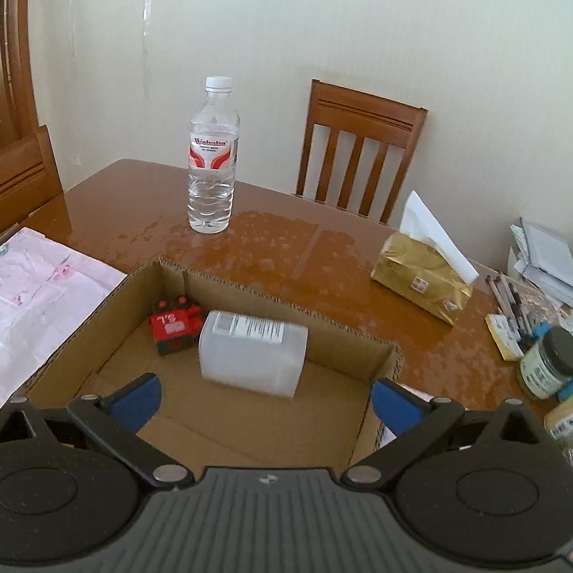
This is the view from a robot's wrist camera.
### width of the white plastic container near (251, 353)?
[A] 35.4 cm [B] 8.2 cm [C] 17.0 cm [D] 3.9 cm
B

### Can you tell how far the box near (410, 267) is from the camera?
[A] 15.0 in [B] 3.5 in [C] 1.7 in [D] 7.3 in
A

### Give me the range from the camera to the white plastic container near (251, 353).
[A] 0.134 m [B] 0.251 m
B

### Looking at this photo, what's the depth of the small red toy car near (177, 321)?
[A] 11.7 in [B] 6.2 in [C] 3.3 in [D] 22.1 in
A

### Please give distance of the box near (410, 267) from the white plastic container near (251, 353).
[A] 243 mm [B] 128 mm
A

